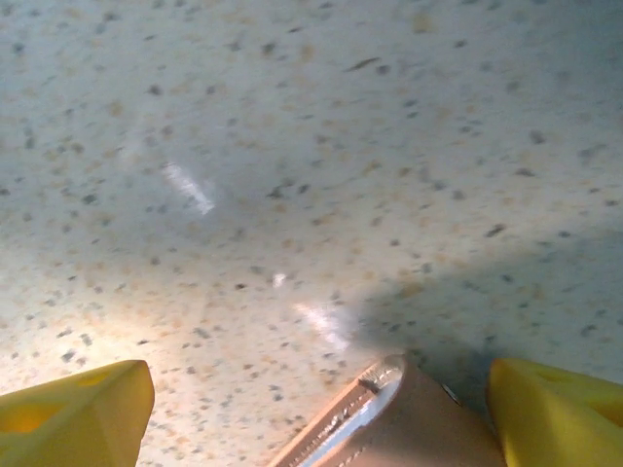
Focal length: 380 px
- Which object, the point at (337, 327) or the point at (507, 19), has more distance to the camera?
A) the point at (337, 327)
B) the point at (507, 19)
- A)
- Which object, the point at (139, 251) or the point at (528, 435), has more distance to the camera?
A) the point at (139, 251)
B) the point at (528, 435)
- A)
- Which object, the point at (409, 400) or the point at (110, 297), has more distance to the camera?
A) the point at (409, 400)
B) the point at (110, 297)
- B)
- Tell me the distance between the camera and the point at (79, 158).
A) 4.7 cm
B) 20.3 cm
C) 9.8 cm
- C)
